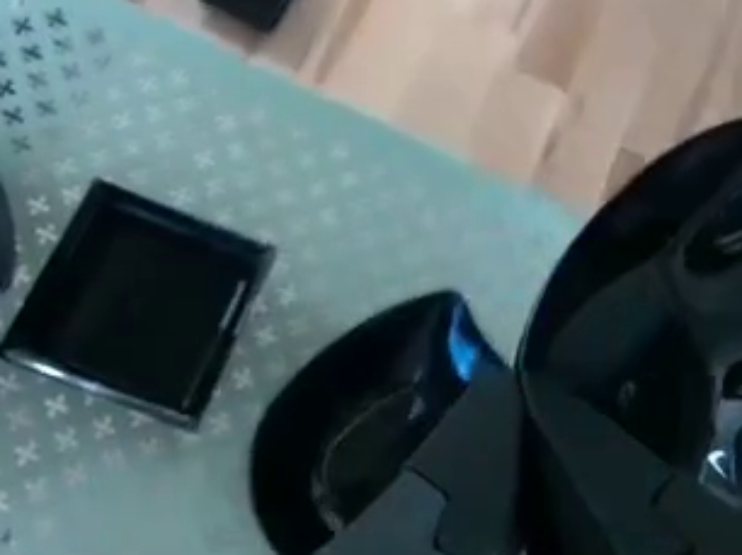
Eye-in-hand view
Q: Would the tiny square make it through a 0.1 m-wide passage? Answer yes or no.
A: Yes
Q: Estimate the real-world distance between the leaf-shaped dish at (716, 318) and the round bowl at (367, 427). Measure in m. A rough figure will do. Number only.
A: 0.14
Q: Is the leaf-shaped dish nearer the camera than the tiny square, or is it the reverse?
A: leaf-shaped dish
